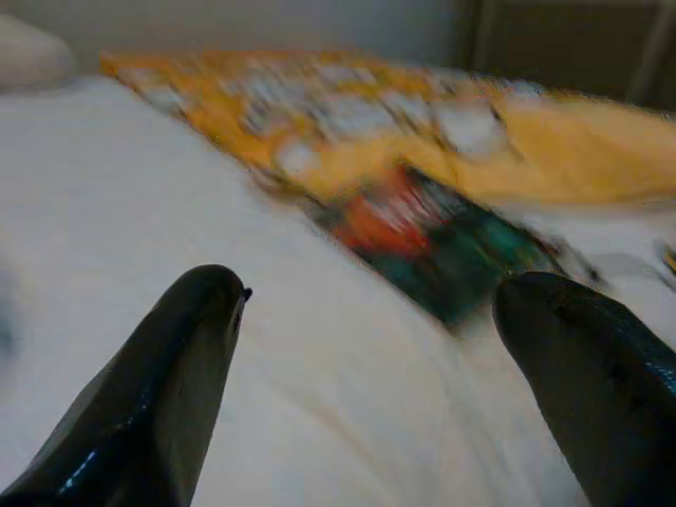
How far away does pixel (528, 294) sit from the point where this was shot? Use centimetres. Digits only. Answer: 9.0
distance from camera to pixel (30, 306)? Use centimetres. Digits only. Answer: 32.7
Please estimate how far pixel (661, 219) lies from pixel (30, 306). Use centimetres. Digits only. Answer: 57.2
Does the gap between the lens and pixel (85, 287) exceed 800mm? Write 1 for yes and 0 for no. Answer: 0
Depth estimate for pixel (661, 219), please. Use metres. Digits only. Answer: 0.422
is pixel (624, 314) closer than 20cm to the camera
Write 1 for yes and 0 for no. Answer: 1
